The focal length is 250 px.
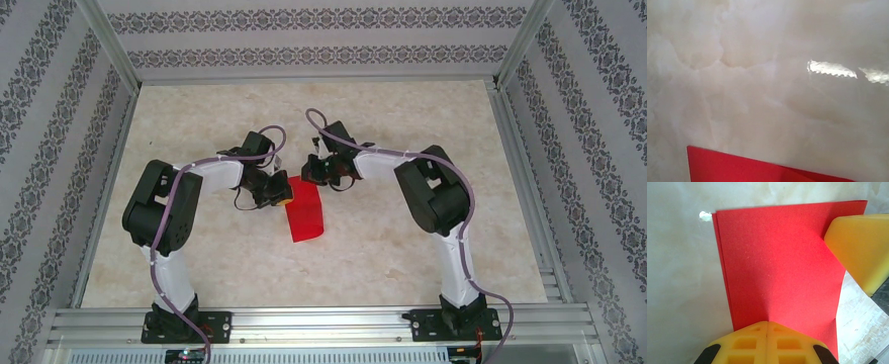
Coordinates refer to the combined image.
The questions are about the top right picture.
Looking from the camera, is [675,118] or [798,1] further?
[675,118]

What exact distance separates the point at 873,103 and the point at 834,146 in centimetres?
1.8

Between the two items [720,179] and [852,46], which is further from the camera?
[720,179]

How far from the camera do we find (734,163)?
4.15 inches

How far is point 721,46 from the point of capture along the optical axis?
4.17 inches

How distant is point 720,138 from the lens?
0.366ft

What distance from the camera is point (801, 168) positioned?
8.3cm

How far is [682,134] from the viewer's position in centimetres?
13.3

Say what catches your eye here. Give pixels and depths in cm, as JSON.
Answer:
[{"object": "table", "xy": [877, 151], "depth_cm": 6.6}]

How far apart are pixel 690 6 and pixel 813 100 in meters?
0.076

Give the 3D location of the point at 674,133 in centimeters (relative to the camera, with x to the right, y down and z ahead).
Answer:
(-5.2, 2.3, 13.8)

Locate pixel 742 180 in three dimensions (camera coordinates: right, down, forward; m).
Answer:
(-0.011, 0.037, 0.103)

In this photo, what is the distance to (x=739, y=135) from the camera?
0.338 feet

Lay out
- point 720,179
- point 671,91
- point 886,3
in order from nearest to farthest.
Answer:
point 886,3 < point 720,179 < point 671,91

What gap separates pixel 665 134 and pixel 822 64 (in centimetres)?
10.9

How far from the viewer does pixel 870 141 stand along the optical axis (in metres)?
0.067

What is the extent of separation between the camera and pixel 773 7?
0.284 ft
